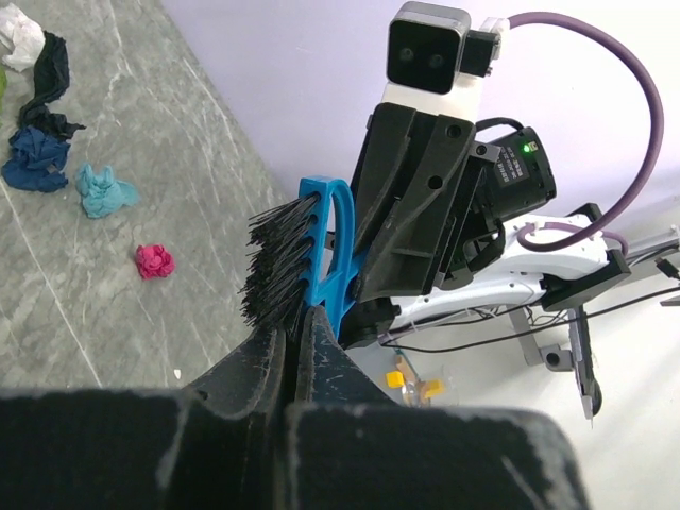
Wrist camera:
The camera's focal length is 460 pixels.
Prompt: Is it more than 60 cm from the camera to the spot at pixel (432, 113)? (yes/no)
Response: No.

